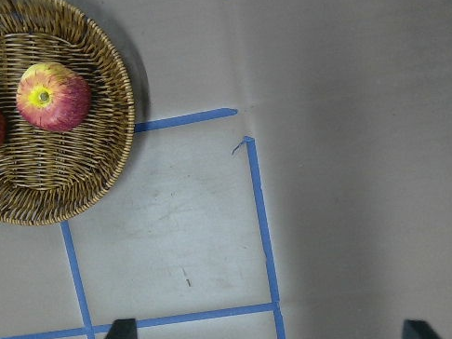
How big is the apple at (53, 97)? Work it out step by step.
Actual span: about 6.5 cm
Opposite edges: (43, 127), (64, 66)
Span in the image = sqrt((64 - 43)^2 + (127 - 66)^2) = 65 px
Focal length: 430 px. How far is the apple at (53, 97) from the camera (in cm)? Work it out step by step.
Distance = focal length * actual span / span in the image = 430 * 6.5 / 65 = 43.0 cm
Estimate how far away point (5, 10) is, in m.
0.465
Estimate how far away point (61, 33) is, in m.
0.477
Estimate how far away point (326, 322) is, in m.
0.525
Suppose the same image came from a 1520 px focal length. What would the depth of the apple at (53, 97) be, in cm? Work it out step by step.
Distance = focal length * actual span / span in the image = 1520 * 6.5 / 65 = 152.0 cm
